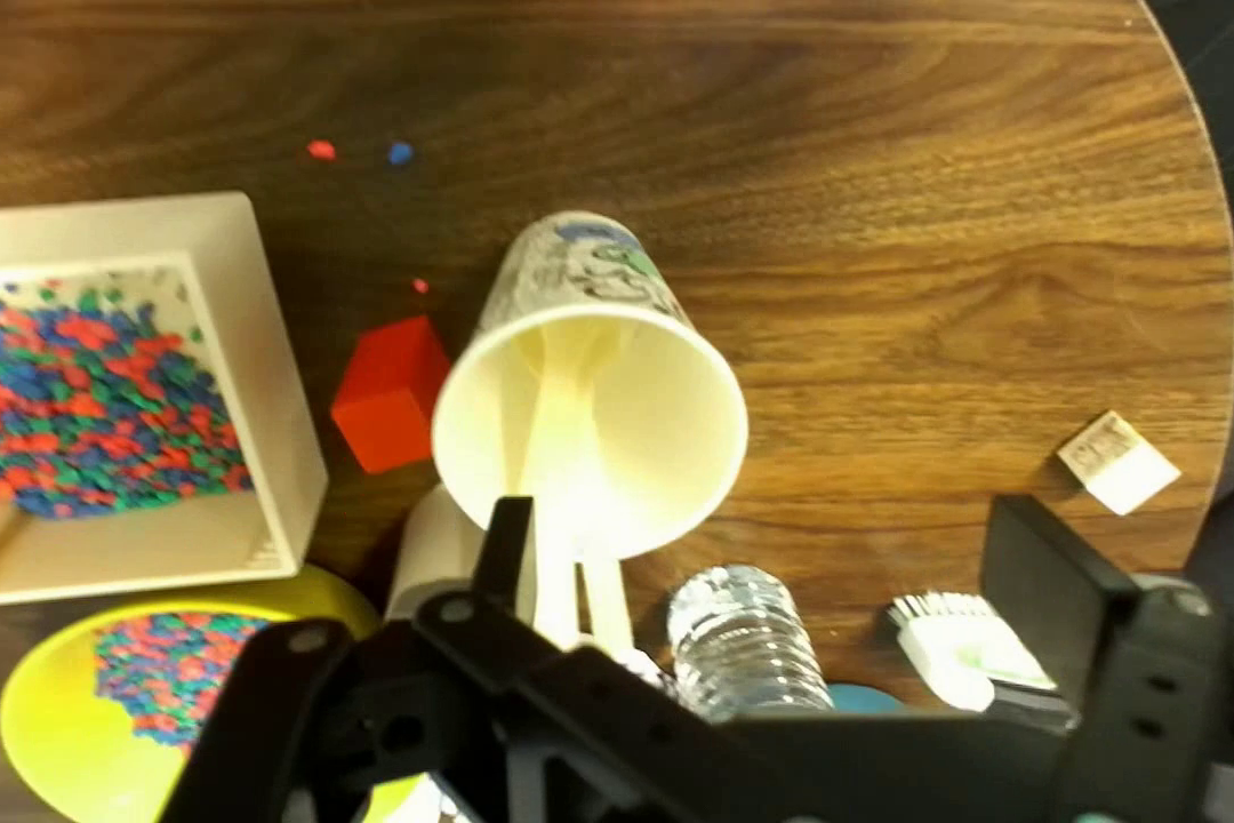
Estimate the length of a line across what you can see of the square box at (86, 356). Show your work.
Real span: about 14.1 cm
Edges: (74, 205), (107, 593)
Apparent span = sqrt((107 - 74)^2 + (593 - 205)^2) = 389 px
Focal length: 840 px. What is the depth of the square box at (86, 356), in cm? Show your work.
Depth = focal length * real span / apparent span = 840 * 14.1 / 389 = 30.4 cm
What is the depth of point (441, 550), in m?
0.331
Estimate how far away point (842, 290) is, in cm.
34.7
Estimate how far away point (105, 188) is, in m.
0.298
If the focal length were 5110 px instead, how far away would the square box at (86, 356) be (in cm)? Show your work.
Depth = focal length * real span / apparent span = 5110 * 14.1 / 389 = 185.2 cm
